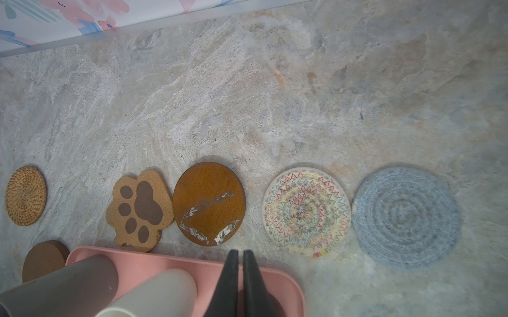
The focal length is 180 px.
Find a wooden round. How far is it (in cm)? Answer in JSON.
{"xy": [209, 195], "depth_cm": 25.8}
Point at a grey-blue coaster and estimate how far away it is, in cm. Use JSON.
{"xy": [406, 215], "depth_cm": 20.7}
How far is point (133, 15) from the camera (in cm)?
31.4
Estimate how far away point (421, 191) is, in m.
0.21
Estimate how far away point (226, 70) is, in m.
0.28
